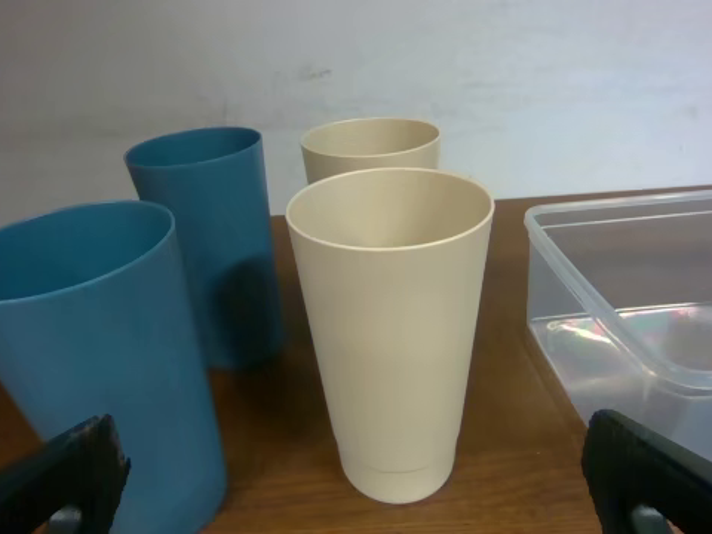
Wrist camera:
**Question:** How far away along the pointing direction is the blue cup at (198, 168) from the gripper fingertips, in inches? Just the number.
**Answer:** 8.2

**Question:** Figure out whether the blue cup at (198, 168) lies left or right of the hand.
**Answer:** left

